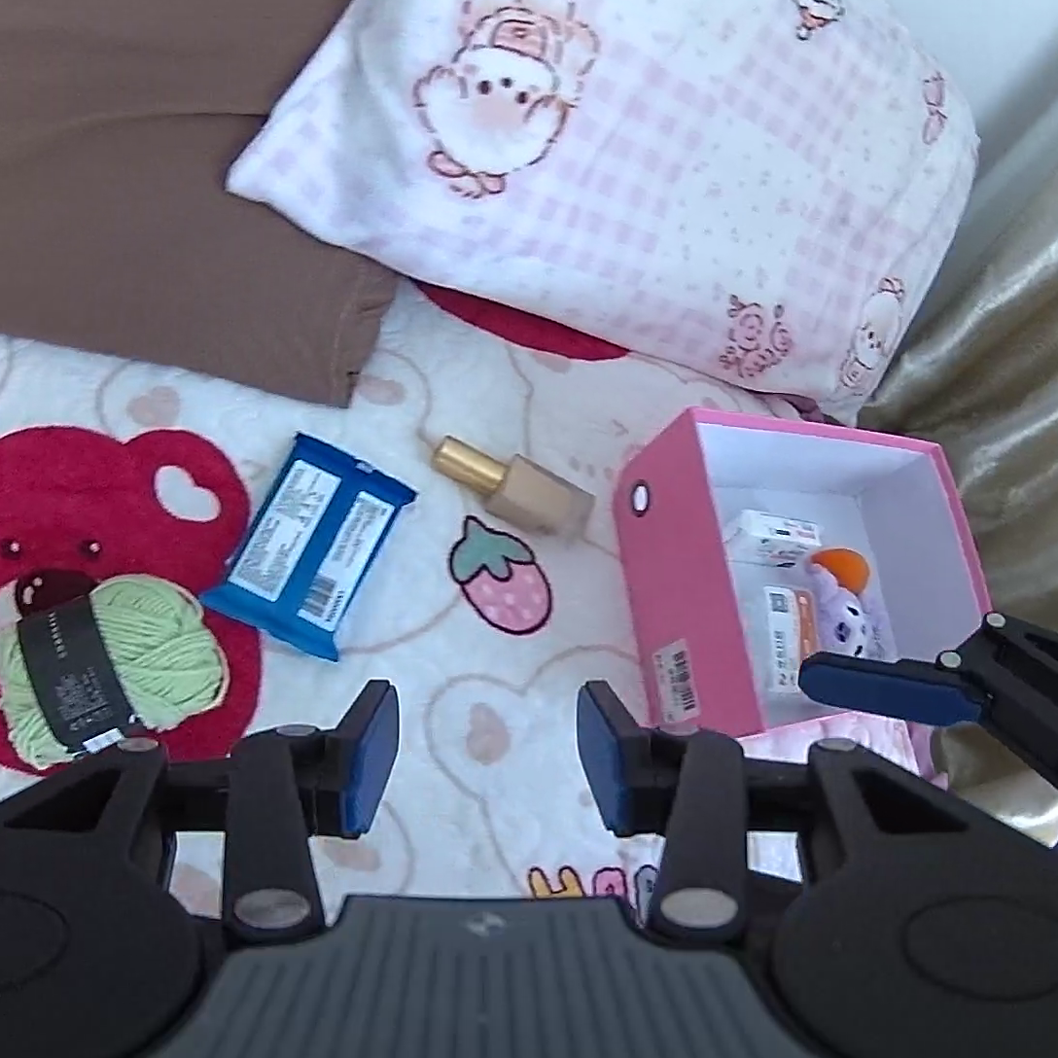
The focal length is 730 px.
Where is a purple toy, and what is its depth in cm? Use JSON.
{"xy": [848, 610], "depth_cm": 51.3}
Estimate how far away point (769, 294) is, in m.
0.560
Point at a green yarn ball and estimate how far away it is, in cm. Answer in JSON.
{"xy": [114, 668], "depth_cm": 30.0}
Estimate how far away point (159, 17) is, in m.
0.316
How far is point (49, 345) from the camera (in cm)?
40.1
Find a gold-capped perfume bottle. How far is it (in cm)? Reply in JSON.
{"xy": [512, 492], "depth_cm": 47.1}
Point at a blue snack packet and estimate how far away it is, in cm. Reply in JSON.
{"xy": [309, 546], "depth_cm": 41.4}
